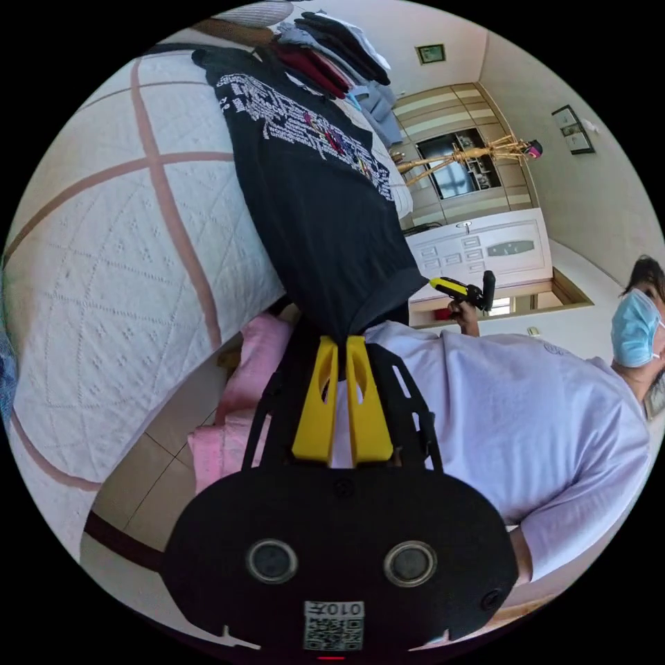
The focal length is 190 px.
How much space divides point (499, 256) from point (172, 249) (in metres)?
3.085

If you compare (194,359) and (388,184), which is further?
(388,184)

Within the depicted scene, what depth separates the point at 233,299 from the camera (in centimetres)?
17.9

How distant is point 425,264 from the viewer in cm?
248.8

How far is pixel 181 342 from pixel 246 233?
4.73 inches

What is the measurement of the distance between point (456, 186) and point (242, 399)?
15.909 ft

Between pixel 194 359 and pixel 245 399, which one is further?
pixel 245 399

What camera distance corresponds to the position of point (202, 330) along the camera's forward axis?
0.158 meters

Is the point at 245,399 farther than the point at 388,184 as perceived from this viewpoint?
No

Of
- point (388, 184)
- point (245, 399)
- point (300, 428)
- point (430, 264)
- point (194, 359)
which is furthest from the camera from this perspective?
point (430, 264)

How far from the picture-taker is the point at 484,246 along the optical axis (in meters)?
1.935

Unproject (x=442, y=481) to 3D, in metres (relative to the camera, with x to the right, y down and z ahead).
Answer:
(0.033, 0.044, 0.045)

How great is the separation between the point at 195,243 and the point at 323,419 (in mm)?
164

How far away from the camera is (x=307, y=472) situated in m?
0.050

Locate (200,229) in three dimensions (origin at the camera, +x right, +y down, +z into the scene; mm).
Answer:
(-114, -92, 124)

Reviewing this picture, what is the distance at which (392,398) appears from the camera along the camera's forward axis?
8.1 cm

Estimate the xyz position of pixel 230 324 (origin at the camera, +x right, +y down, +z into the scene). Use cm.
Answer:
(-11.6, -1.7, 19.5)

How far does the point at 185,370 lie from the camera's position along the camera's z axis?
0.156m

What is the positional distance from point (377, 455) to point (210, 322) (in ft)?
0.589

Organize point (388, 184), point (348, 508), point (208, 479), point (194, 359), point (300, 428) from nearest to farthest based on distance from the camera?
point (348, 508) → point (300, 428) → point (194, 359) → point (208, 479) → point (388, 184)

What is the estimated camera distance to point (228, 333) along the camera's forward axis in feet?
0.652

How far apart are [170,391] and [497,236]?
3.122 metres

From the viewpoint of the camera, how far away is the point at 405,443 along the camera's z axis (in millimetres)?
63
